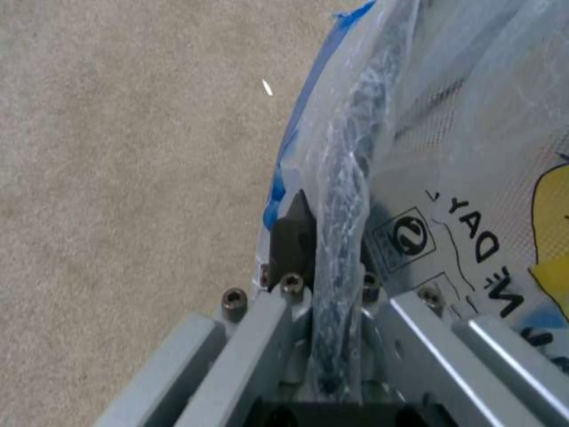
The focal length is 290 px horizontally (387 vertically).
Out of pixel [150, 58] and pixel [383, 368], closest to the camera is pixel [383, 368].
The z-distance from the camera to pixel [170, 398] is 70 millimetres.
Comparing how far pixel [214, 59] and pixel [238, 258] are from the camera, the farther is pixel [214, 59].
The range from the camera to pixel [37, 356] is 342 millimetres.
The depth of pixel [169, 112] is 456 millimetres.
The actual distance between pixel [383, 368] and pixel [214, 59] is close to 497 millimetres.
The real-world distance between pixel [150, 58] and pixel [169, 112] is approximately 84 millimetres.
